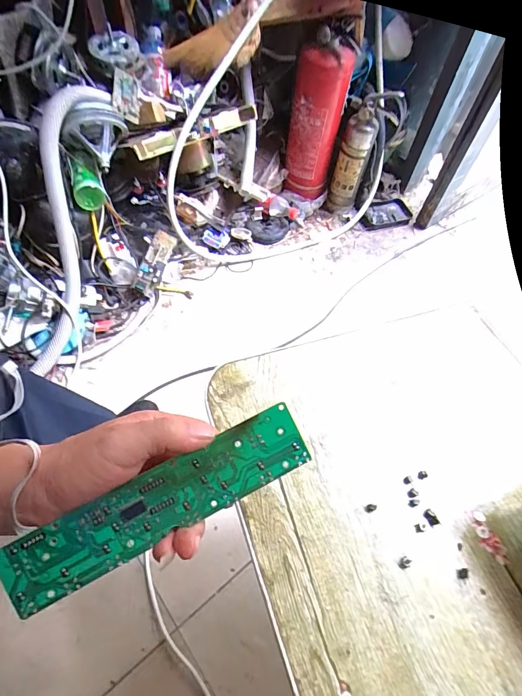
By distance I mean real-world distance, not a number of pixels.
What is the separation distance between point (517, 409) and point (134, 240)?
3.187 feet

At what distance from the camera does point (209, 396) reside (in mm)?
366

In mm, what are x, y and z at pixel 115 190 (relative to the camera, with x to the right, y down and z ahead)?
(-389, -424, 995)

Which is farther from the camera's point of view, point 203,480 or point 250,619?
point 250,619

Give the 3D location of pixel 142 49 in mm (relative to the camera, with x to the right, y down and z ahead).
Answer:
(-295, -745, 925)

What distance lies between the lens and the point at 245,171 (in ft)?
3.42

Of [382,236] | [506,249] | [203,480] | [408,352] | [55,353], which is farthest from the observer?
[506,249]

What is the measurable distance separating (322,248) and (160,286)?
0.51m

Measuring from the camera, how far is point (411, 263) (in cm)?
120.6

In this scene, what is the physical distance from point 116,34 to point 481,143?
0.99m

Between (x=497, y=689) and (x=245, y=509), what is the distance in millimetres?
210

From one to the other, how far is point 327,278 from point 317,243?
0.14 metres

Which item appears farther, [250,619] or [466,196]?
[466,196]

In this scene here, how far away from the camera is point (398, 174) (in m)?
1.30

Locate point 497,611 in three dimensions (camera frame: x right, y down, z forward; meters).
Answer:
(0.180, 0.201, 0.282)

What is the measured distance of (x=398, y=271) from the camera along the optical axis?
1.18m

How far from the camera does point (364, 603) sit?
27.8 centimetres

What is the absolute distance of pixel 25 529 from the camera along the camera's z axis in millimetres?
234

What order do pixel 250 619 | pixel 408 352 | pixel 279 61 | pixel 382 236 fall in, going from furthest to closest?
pixel 382 236
pixel 279 61
pixel 250 619
pixel 408 352

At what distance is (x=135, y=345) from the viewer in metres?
0.95

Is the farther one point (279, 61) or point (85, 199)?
point (279, 61)

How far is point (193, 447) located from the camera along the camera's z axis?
24.5cm

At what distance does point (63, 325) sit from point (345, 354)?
74.1cm
